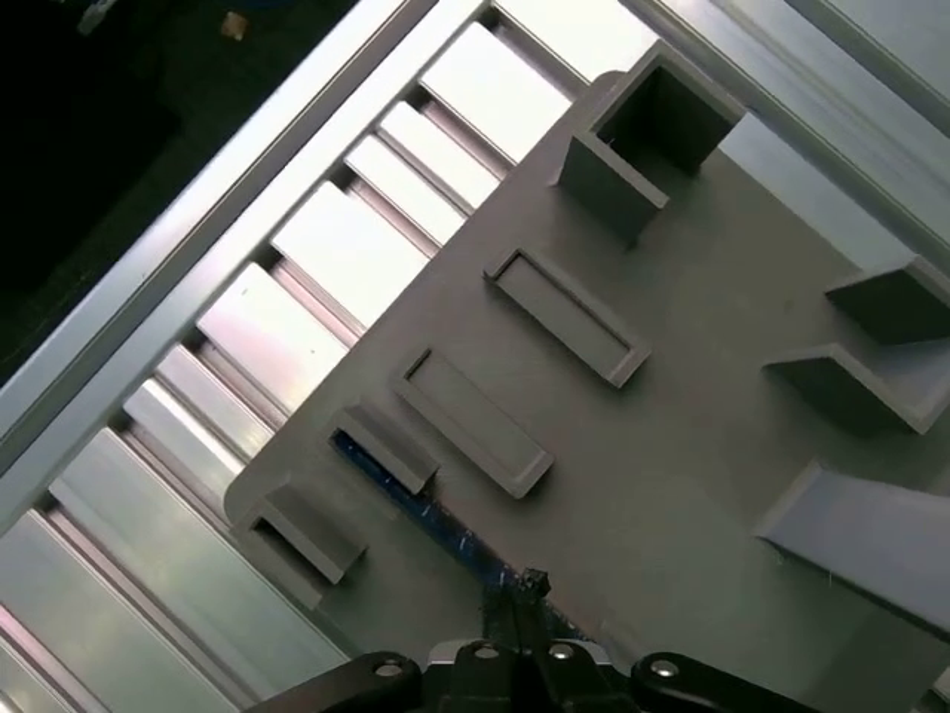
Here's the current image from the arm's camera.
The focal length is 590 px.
How wide is the grey fixture block at (431, 385) where the fingers would close on it? No need to be exact. -> 18mm
What is the depth value of the grey fixture block at (431, 385)? No need to be exact. -> 191mm
How much length does the grey fixture block at (431, 385) have? No need to be exact. -> 55mm
